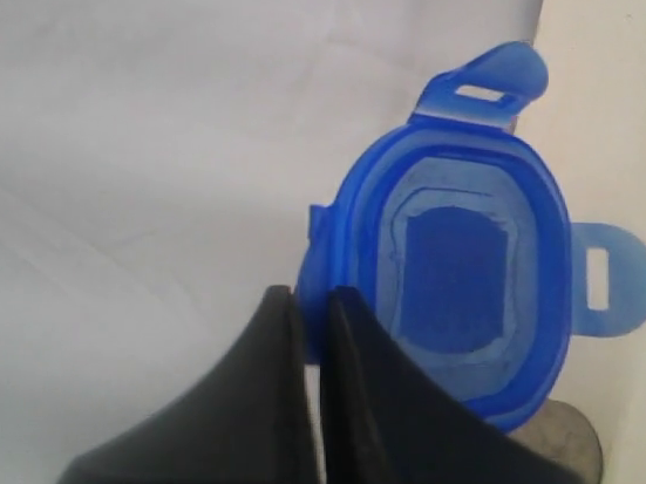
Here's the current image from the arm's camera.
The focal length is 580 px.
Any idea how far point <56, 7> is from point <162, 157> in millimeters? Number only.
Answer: 120
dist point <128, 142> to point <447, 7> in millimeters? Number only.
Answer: 274
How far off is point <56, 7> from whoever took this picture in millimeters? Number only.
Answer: 381
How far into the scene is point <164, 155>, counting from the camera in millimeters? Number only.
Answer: 412
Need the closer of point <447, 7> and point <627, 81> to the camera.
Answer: point <627, 81>
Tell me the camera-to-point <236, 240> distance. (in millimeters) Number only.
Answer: 436
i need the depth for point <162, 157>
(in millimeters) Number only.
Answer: 412
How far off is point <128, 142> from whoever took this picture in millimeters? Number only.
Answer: 404
